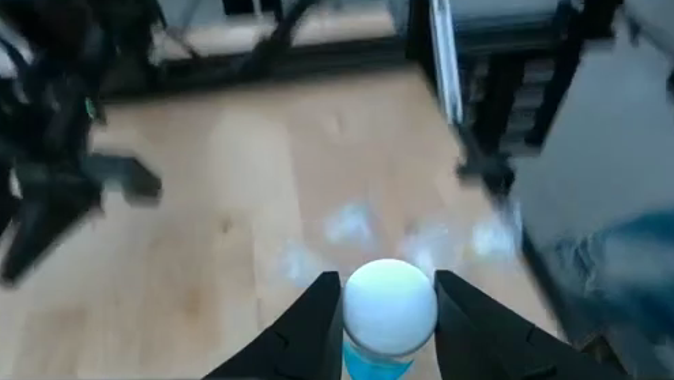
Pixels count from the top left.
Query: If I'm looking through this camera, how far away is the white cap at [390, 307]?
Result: around 9.4 centimeters
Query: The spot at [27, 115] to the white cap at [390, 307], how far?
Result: around 29.3 centimeters
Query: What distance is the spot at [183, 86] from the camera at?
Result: around 56.9 centimeters
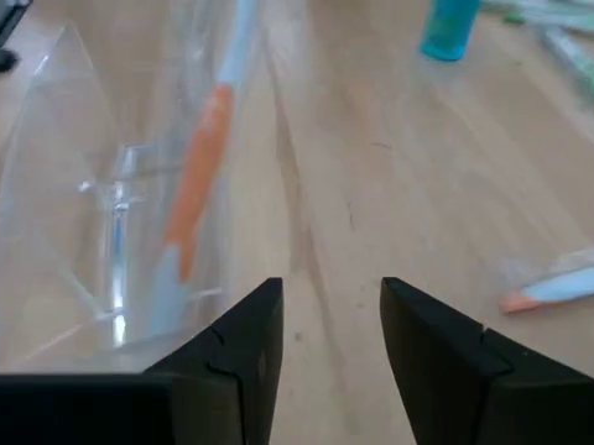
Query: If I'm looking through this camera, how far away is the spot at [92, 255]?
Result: around 20.1 centimeters
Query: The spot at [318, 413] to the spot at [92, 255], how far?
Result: around 13.4 centimeters
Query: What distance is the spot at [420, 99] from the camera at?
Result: around 28.3 centimeters
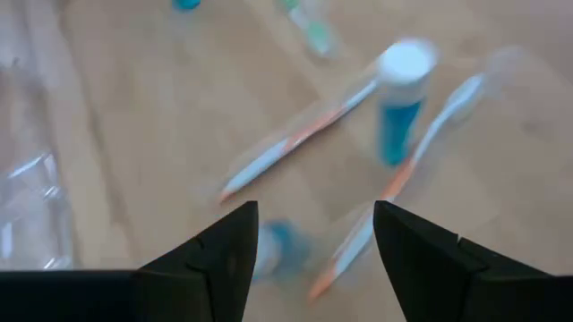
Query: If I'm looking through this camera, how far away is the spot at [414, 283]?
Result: around 7.9 centimeters
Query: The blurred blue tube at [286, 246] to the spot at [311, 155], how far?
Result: around 6.8 centimeters
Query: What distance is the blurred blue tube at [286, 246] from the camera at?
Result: around 19.9 centimeters
